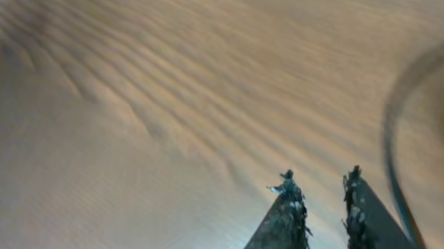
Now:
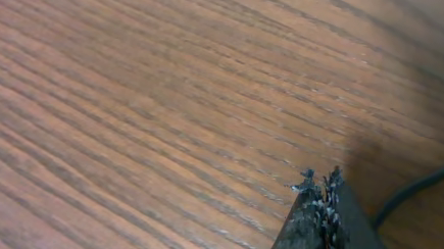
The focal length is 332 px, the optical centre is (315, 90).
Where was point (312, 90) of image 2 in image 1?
[384, 13]
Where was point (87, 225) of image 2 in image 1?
[275, 83]
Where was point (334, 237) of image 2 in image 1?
on the gripper
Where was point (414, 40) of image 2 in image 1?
out of view
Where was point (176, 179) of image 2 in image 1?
[315, 61]
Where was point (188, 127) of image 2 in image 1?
[318, 37]
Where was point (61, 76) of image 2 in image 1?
[249, 16]
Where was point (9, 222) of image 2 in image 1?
[241, 83]
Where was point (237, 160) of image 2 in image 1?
[345, 51]
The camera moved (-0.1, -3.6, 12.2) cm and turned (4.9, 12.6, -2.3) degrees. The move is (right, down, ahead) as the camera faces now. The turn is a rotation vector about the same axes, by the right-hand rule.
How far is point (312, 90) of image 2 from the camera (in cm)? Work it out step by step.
Same point in image 1: (384, 13)
Lens distortion: small
With the camera's turn undone = (384, 13) rotated by (-4.9, -12.6, 2.3) degrees = (312, 45)
Shift in y = 45 - 90 = -45 px
Pixels from centre = 45 - 90 = -45 px
Depth = (focal length · move down - pixels from centre · move ahead) / shift = (332 · (-3.6) - (-45) · 12.2) / (-45) = (-1195.2 - (-549)) / (-45) = -646.2 / (-45) = 14.4 cm
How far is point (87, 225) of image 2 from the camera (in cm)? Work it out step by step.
Same point in image 1: (275, 83)
Lens distortion: small
With the camera's turn undone = (275, 83) rotated by (-4.9, -12.6, 2.3) degrees = (197, 109)
Shift in y = 109 - 225 = -116 px
Pixels from centre = 109 - 90 = 19 px
Depth = (focal length · move down - pixels from centre · move ahead) / shift = (332 · (-3.6) - 19 · 12.2) / (-116) = (-1195.2 - 231.8) / (-116) = -1427 / (-116) = 12.3 cm
